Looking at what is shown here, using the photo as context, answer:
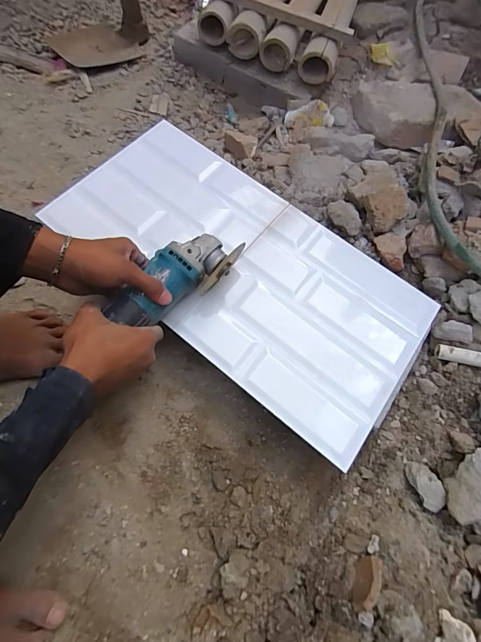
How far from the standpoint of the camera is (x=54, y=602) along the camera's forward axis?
1.513ft

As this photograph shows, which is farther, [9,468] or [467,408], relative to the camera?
[467,408]

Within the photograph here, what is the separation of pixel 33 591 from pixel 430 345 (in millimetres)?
626

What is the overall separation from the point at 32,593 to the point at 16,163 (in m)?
0.66

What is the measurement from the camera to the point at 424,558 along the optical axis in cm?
48.7

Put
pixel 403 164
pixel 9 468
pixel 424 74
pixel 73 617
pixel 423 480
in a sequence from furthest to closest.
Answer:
pixel 424 74 → pixel 403 164 → pixel 423 480 → pixel 73 617 → pixel 9 468

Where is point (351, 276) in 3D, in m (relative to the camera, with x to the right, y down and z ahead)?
(0.179, -0.075, 0.586)

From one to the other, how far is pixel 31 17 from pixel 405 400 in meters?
1.17

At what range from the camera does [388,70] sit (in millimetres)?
984

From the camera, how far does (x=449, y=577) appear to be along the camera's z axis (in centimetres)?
48.8

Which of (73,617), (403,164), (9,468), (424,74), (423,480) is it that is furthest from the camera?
(424,74)

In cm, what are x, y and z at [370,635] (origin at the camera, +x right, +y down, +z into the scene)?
(14.7, 34.9, 45.8)

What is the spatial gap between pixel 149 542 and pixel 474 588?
0.40 metres

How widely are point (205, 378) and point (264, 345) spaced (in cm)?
12.8

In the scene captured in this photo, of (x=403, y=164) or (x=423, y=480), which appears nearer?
(x=423, y=480)

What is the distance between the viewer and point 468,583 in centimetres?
47.9

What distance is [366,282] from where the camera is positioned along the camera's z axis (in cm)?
58.3

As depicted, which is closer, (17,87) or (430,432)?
(430,432)

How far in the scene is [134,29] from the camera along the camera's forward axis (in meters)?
0.82

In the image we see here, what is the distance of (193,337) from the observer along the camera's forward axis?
0.53m

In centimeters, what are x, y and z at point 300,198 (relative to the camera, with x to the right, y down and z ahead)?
(11.8, -24.4, 69.4)

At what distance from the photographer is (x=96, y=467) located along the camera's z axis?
0.54 metres

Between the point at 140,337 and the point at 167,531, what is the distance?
280mm
